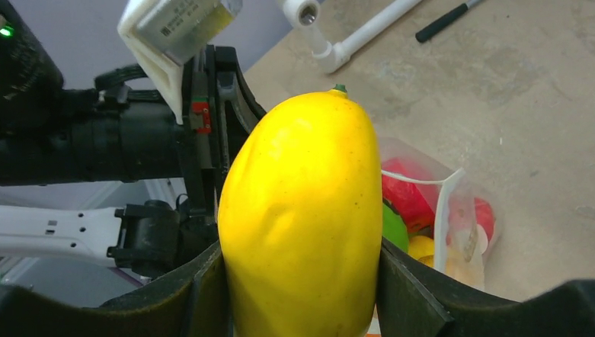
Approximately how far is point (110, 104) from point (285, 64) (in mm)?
448

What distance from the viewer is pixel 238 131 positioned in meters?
0.20

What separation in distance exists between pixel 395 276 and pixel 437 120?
39.5 centimetres

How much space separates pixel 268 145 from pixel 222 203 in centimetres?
2.6

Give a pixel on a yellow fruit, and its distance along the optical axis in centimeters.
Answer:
(302,216), 10.1 centimeters

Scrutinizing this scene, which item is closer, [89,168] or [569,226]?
[89,168]

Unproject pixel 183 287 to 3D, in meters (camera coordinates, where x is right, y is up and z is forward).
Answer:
(-0.026, -0.027, 0.076)

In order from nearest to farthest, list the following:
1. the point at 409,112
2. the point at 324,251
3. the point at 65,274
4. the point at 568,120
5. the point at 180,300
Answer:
the point at 180,300 < the point at 324,251 < the point at 568,120 < the point at 409,112 < the point at 65,274

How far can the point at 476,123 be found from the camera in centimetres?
41.4

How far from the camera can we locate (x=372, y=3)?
0.57 m

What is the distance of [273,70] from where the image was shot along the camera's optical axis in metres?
0.62

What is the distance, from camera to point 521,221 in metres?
0.35

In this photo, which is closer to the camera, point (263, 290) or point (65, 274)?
point (263, 290)

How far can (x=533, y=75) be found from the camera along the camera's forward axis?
405 mm

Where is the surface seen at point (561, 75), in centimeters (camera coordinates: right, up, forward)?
(32.1, 11.4, 39.0)

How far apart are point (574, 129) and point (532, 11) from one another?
18.4 cm

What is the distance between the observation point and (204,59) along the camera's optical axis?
7.65 inches

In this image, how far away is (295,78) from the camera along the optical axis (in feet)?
1.92
